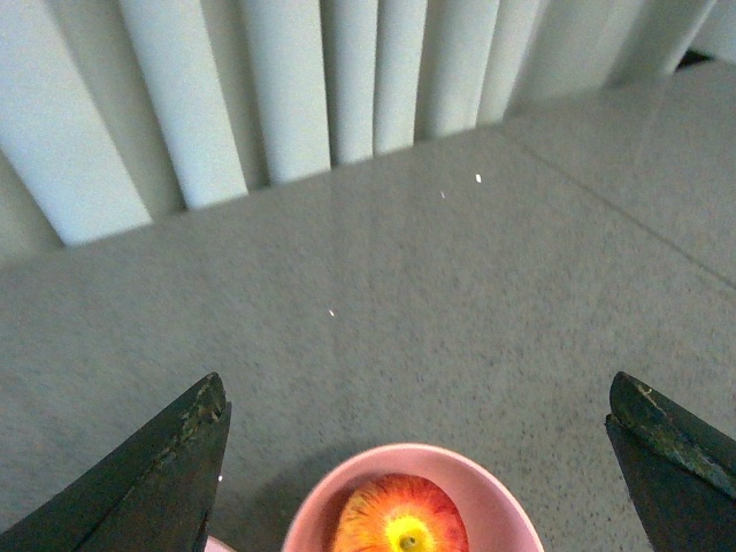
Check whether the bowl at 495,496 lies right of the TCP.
Yes.
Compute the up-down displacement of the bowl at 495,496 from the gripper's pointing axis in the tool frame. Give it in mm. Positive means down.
+145
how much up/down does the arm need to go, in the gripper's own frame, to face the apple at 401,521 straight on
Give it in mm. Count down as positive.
+143
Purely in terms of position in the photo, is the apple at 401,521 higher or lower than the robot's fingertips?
Lower.
